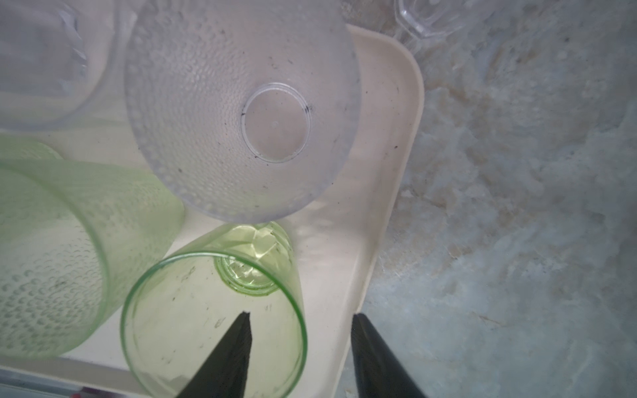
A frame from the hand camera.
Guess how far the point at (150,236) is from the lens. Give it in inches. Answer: 4 in
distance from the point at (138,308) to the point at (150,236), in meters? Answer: 0.03 m
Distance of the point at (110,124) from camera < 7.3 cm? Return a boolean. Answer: false
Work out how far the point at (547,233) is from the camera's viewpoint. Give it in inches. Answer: 6 in
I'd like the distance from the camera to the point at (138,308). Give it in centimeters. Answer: 9 cm
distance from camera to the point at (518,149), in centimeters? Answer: 15 cm
